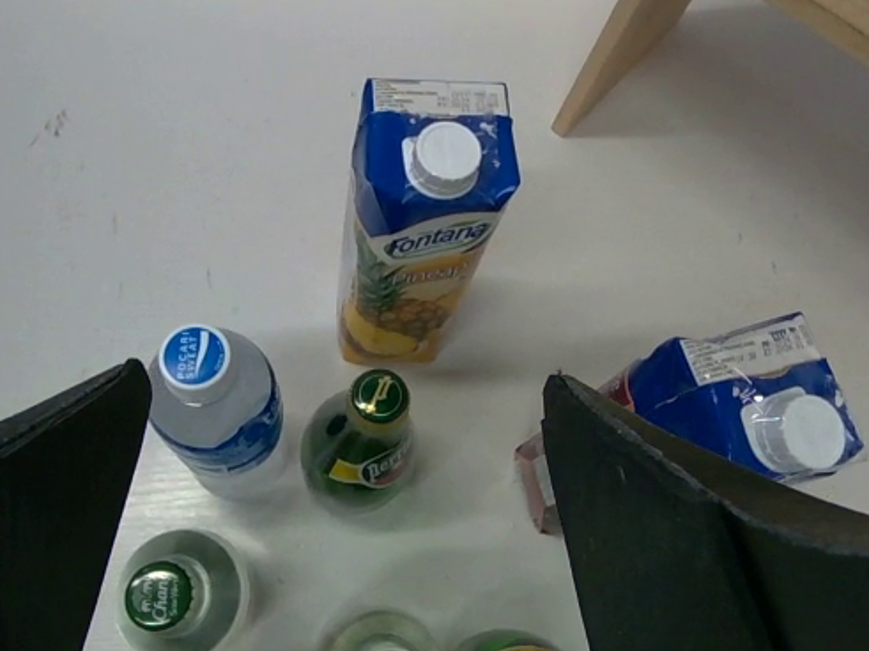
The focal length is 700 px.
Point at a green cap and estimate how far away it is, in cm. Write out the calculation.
Location: (158, 591)
Endpoints: (124, 596), (192, 596)
Size in the image = 192 - 124 = 68 px
True size ≈ 2.7 cm
Distance from the camera = focal length · true size / size in the image = 700 · 2.7 / 68 = 27.8 cm
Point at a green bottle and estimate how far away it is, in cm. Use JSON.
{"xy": [360, 432], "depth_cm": 33.6}
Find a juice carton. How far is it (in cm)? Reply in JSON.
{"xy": [434, 183], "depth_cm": 29.9}
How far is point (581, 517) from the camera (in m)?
0.123
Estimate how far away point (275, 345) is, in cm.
50.7
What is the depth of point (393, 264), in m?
0.357
